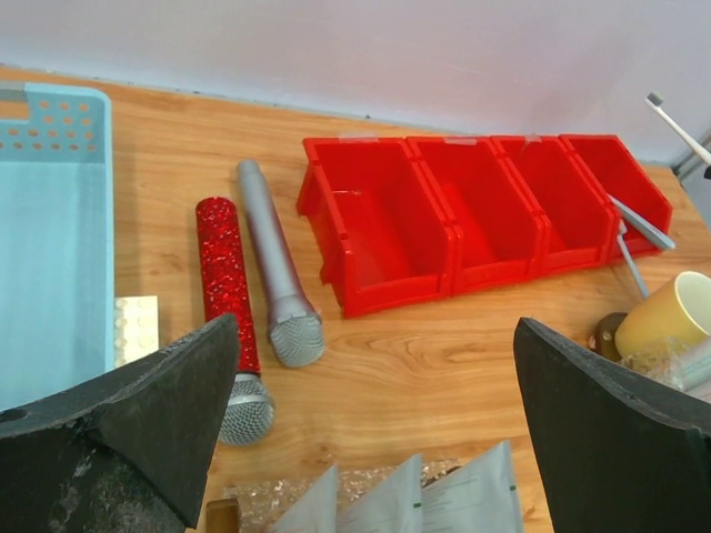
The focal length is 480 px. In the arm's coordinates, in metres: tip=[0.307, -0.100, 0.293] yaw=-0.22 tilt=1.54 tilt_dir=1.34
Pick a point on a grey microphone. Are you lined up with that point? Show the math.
Grey microphone: pixel (294, 332)
Spot straight below the gripper: (277, 485)
Offset right in the picture: about 0.001 m
Offset up in the picture: about 0.125 m
Picture right, in the arm's axes = (cos(yaw), sin(yaw)) = (cos(-0.22), sin(-0.22)) = (0.976, -0.218)
Picture up, in the arm's axes = (-sin(yaw), cos(yaw)) = (0.218, 0.976)
Move = offset right * picture right + offset up * picture up = 0.001 * (0.976, -0.218) + 0.125 * (0.218, 0.976) = (0.028, 0.122) m
Goal = tip + move = (0.307, -0.100) + (0.028, 0.122) = (0.335, 0.022) m
Distance to move = sqrt(0.028^2 + 0.122^2) = 0.125 m
Lined up (within 0.02 m)? 0.125 >= 0.02, so no
